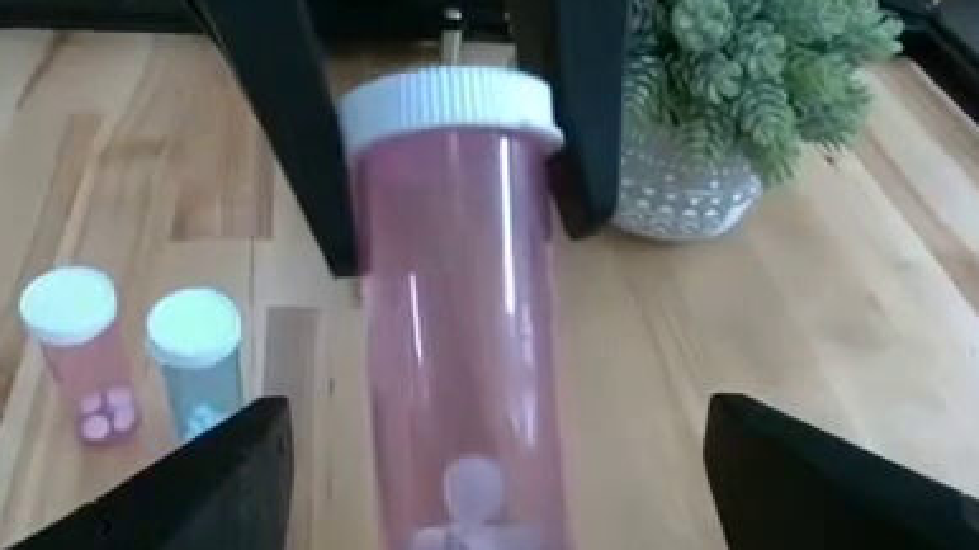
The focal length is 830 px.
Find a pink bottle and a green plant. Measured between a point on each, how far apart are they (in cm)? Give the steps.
Pink bottle: at (455, 138), depth ≈ 10.6 cm
Green plant: at (759, 29), depth ≈ 29.5 cm
Gap in the image plane ≈ 13.6 cm
Depth gap = 29.5 - 10.6 = 18.9 cm
Total distance = sqrt(gap in the image plane^2 + depth gap^2) = sqrt(13.6^2 + 18.9^2) = 23.3 cm
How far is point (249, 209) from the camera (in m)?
0.369
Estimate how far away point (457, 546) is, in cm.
10.1
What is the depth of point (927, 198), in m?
0.425
